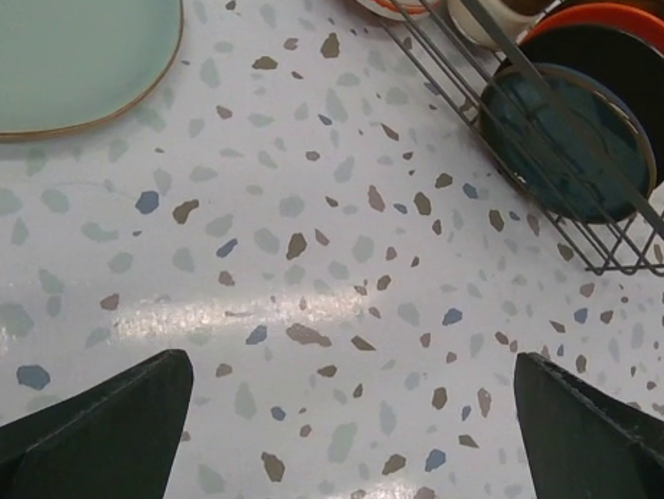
Prompt: From the camera's view, does the gripper sit left or right of the teal plate at column 42, row 41?
Response: Right

Prompt: The teal plate at column 42, row 41 is fixed in place; which horizontal direction should the black plate at column 611, row 55 be shifted to reach it?
Response: Left

